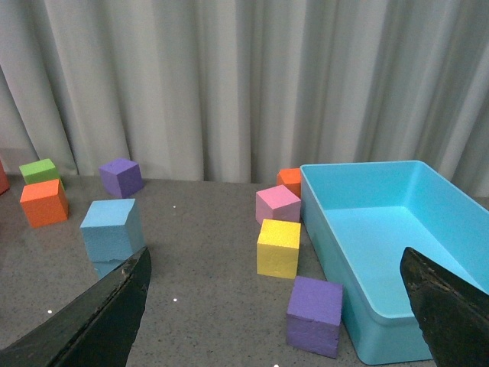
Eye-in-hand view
Operator question: is the blue block at column 111, row 228 on the right of the gripper? Yes or no? -> No
What is the distance between the camera and the blue block at column 111, row 228? -> 15.1in
